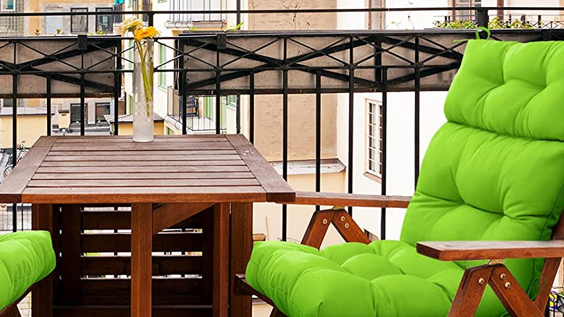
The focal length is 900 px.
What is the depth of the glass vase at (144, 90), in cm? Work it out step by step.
Opposite edges: (143, 41), (143, 142)
Actual size ≈ 36.9 cm
Apparent size = 142 - 41 = 101 px
Distance from the camera = focal length × actual size / apparent size = 900 × 36.9 / 101 = 328.8 cm
